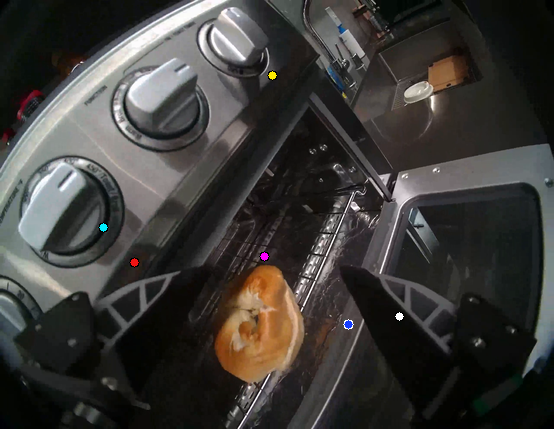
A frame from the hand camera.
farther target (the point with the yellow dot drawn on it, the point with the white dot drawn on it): the point with the yellow dot drawn on it
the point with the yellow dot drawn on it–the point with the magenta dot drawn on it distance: 29.9 centimetres
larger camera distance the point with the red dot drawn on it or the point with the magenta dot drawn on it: the point with the magenta dot drawn on it
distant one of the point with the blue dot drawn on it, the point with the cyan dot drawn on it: the point with the blue dot drawn on it
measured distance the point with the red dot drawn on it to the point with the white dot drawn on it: 11.9 centimetres
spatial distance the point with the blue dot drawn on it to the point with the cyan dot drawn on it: 20.9 centimetres
